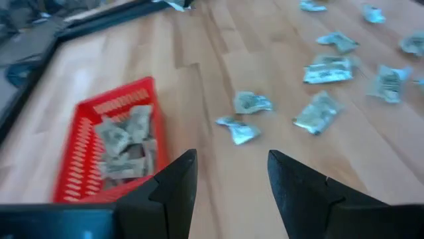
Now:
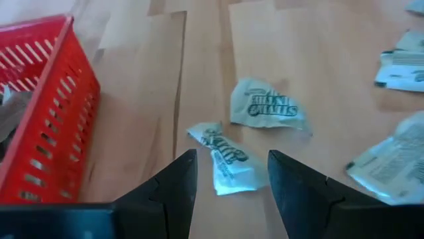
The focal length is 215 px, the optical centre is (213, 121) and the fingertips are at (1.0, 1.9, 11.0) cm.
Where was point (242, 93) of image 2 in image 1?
[239, 98]
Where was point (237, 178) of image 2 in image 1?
[244, 134]
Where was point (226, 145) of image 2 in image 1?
[236, 121]
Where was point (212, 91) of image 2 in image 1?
[223, 100]
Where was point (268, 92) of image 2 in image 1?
[252, 95]
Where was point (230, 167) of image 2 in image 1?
[240, 129]
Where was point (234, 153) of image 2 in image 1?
[240, 123]
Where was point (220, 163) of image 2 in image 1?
[235, 129]
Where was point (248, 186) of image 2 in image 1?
[250, 136]
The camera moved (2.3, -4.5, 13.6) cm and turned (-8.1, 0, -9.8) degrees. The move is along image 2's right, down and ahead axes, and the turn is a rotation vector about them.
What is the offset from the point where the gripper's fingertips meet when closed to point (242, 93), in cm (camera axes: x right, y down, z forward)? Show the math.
Same point in image 1: (239, 98)
Lens distortion: small
Without the rotation = (239, 98) rotated by (8.1, 0, 9.8) degrees = (246, 72)
Parallax in y = 72 − 93 = -21 px
Pixels from centre = 72 − 121 = -49 px
Depth = (focal length × move down − pixels from centre × move ahead) ÷ parallax = (215 × (-4.5) − (-49) × 13.6) ÷ (-21) = (-967.5 − (-666.4)) ÷ (-21) = -301.1 ÷ (-21) = 14.3 cm
Right of the camera = (x − centre x) × depth ÷ focal length = (242 − 213) × 14.3 ÷ 215 = 1.9 cm
Down from the camera = (y − centre y) × depth ÷ focal length = (93 − 121) × 14.3 ÷ 215 = -1.9 cm
From the fingertips = (right, down, depth) − fingertips = (1.9, -1.9, 14.3) − (1.0, 1.9, 11.0) = (0.9, -3.8, 3.3) cm
If I closed now, would that point be between the fingertips? no
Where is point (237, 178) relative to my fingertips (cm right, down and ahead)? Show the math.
Same point in image 1: (244, 134)
Lens distortion: small
Without the rotation = (244, 134) rotated by (8.1, 0, 9.8) degrees = (244, 109)
Parallax in y = 109 − 178 = -69 px
Pixels from centre = 109 − 121 = -12 px
Depth = (focal length × move down − pixels from centre × move ahead) ÷ parallax = (215 × (-4.5) − (-12) × 13.6) ÷ (-69) = (-967.5 − (-163.2)) ÷ (-69) = -804.3 ÷ (-69) = 11.7 cm
Right of the camera = (x − centre x) × depth ÷ focal length = (237 − 213) × 11.7 ÷ 215 = 1.3 cm
Down from the camera = (y − centre y) × depth ÷ focal length = (178 − 121) × 11.7 ÷ 215 = 3.1 cm
From the fingertips = (right, down, depth) − fingertips = (1.3, 3.1, 11.7) − (1.0, 1.9, 11.0) = (0.3, 1.2, 0.7) cm
If I closed now, would that point be between the fingertips? maybe
